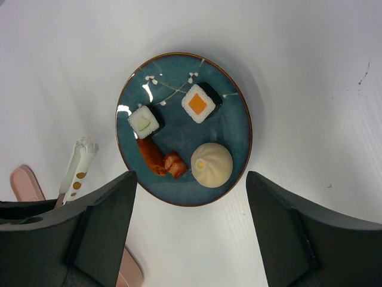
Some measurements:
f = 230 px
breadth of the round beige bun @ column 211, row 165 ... 5 cm.
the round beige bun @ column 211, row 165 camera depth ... 29 cm.
